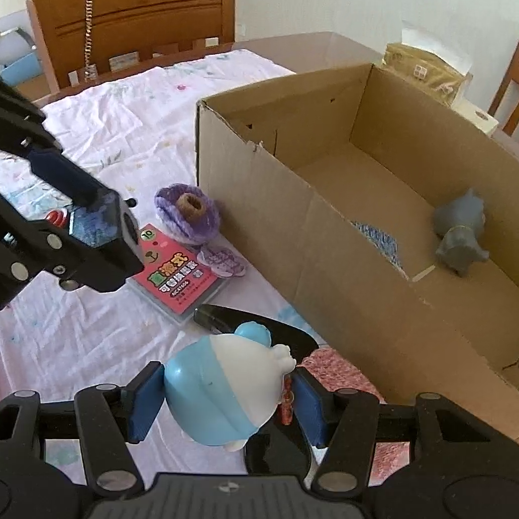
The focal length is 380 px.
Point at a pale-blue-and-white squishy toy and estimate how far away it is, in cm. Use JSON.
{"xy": [222, 382], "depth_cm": 12.0}
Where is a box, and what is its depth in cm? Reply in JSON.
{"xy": [304, 155], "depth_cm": 35.3}
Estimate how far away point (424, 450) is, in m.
0.06
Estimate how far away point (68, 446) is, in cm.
20.3
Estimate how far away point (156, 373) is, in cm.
12.4
